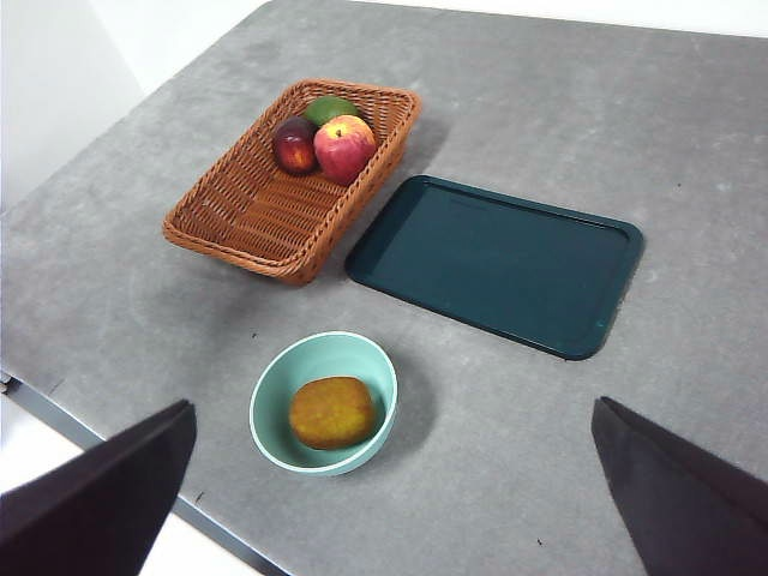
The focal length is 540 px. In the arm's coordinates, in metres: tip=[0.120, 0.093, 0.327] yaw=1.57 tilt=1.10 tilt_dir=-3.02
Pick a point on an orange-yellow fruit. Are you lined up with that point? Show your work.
Orange-yellow fruit: pixel (333, 412)
Spot straight below the gripper: below the picture
Error right in the picture ≈ -0.111 m
Error up in the picture ≈ 0.147 m
Picture right, in the arm's axes = (cos(yaw), sin(yaw)) = (cos(1.57), sin(1.57)) = (0.001, 1.000)
Picture up, in the arm's axes = (-sin(yaw), cos(yaw)) = (-1.000, 0.001)
Move = error right × picture right + error up × picture up = -0.111 × (0.001, 1.000) + 0.147 × (-1.000, 0.001) = (-0.147, -0.111) m
New position = tip + move = (0.120, 0.093) + (-0.147, -0.111) = (-0.027, -0.018) m
Length of the move = √((-0.147)² + (-0.111)²) = 0.184 m
Lined up (within 0.02 m)? 0.184 ≥ 0.02, so no
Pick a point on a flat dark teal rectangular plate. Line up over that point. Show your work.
Flat dark teal rectangular plate: pixel (495, 261)
Spot straight below the gripper: below the picture
Error right in the picture ≈ 0.034 m
Error up in the picture ≈ 0.316 m
Picture right, in the arm's axes = (cos(yaw), sin(yaw)) = (cos(1.57), sin(1.57)) = (0.001, 1.000)
Picture up, in the arm's axes = (-sin(yaw), cos(yaw)) = (-1.000, 0.001)
Move = error right × picture right + error up × picture up = 0.034 × (0.001, 1.000) + 0.316 × (-1.000, 0.001) = (-0.316, 0.034) m
New position = tip + move = (0.120, 0.093) + (-0.316, 0.034) = (-0.196, 0.127) m
Length of the move = √((-0.316)² + 0.034²) = 0.318 m
Lined up to begin with (within 0.02 m)? 0.318 ≥ 0.02, so no
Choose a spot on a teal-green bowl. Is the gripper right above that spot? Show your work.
Teal-green bowl: pixel (270, 420)
Spot straight below the gripper: below the picture
Error right in the picture ≈ -0.164 m
Error up in the picture ≈ 0.147 m
Picture right, in the arm's axes = (cos(yaw), sin(yaw)) = (cos(1.57), sin(1.57)) = (0.001, 1.000)
Picture up, in the arm's axes = (-sin(yaw), cos(yaw)) = (-1.000, 0.001)
Move = error right × picture right + error up × picture up = -0.164 × (0.001, 1.000) + 0.147 × (-1.000, 0.001) = (-0.147, -0.164) m
New position = tip + move = (0.120, 0.093) + (-0.147, -0.164) = (-0.027, -0.071) m
Length of the move = √((-0.147)² + (-0.164)²) = 0.220 m
Lined up (within 0.02 m)? 0.220 ≥ 0.02, so no
